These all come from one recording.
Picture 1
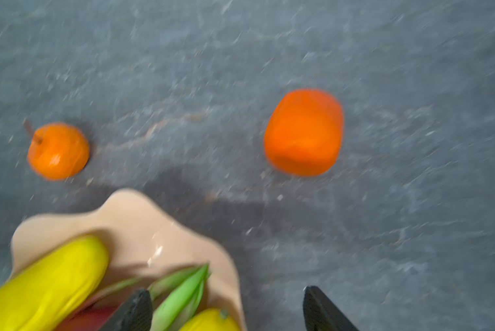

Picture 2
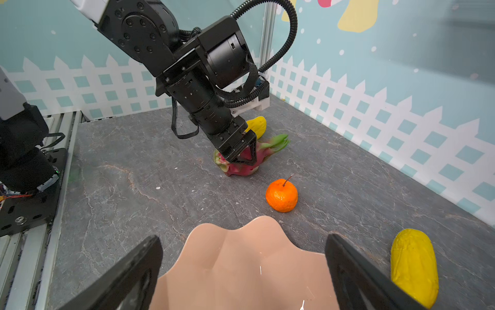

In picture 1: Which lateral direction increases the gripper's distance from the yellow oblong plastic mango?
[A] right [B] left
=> [A]
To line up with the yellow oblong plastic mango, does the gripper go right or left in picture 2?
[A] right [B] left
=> [A]
